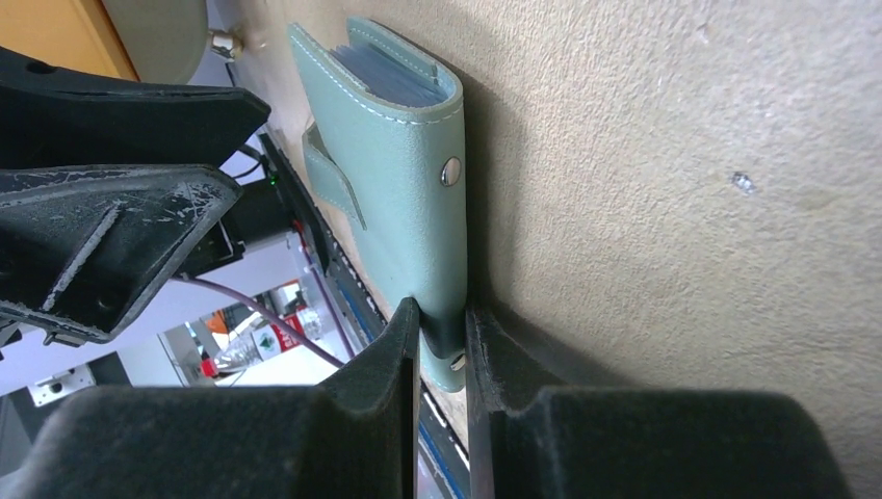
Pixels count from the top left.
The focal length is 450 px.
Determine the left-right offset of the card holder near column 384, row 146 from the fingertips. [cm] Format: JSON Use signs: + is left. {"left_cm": 1.4}
